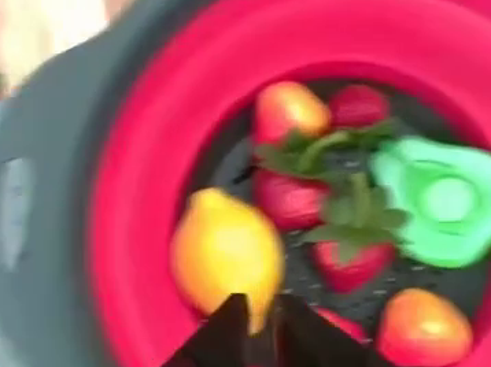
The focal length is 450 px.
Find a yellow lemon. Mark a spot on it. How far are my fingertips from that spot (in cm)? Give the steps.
Where the fingertips would meet: at (263, 311), depth ~ 10.9 cm
Yellow lemon: at (226, 247), depth ~ 17.0 cm
Forward = object depth - fingertip depth = 17.0 - 10.9 = 6.1 cm
Right of the fingertips ~ -0.8 cm
Down from the fingertips ~ -1.4 cm
Distance = sqrt(forward**2 + right**2 + down**2) = sqrt(6.1**2 + (-0.8)**2 + (-1.4)**2) = 6.3 cm
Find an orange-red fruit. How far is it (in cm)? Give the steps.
Location: (425, 334)
Opposite edges: (380, 328), (471, 328)
Span in pixels = 471 - 380 = 91 px
Real span ~ 3.6 cm
Distance from the camera = focal length * real span / span in pixels = 450 * 3.6 / 91 = 17.8 cm
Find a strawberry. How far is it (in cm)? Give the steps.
Location: (288, 195)
Opposite edges: (254, 194), (320, 210)
Span in pixels = sqrt((320 - 254)**2 + (210 - 194)**2) = 68 px
Real span ~ 2.8 cm
Distance from the camera = focal length * real span / span in pixels = 450 * 2.8 / 68 = 18.5 cm
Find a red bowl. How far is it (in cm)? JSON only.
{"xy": [464, 44], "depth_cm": 16.0}
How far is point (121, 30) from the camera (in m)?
0.132
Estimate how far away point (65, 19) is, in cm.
35.6
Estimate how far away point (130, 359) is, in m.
0.143
